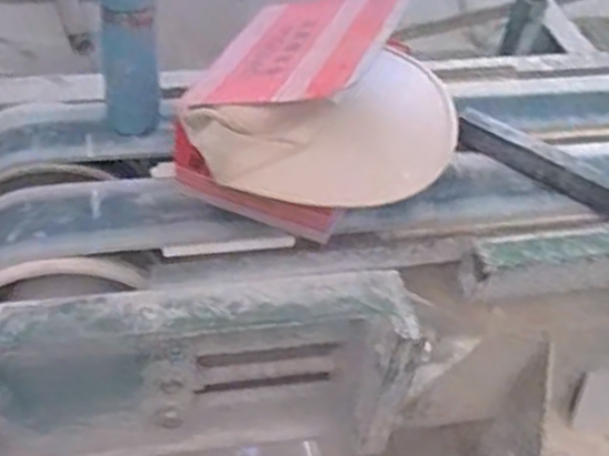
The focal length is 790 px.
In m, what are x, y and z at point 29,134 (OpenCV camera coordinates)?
(-0.344, -0.115, 0.976)

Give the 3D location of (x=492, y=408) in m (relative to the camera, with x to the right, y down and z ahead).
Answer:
(0.260, 0.254, 1.103)

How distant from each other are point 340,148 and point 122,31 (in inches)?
12.43

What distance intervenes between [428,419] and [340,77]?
1.668ft

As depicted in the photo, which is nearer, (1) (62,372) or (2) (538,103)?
(1) (62,372)

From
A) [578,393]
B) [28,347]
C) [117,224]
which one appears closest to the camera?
[28,347]

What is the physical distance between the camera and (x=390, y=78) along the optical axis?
869mm

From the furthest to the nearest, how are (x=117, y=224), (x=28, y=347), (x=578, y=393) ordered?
(x=578, y=393) → (x=117, y=224) → (x=28, y=347)

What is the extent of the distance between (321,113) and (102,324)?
30.6 cm

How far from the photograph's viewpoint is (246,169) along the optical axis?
30.31 inches

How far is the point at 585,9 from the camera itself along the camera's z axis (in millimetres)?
1988

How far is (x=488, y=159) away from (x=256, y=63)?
1.052 ft

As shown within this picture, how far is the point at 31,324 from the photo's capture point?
0.775m

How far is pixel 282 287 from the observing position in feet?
2.799

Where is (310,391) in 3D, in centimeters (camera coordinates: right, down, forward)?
(0.7, 20.3, 96.3)

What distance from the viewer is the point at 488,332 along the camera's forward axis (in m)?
1.005

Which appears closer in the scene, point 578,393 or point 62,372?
point 62,372

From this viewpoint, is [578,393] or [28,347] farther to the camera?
[578,393]

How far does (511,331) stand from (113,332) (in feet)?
1.681

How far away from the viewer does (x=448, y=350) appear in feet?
3.133

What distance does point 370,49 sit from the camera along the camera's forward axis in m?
0.804

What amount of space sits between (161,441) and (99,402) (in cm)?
13.2

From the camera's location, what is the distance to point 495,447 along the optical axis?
3.864ft
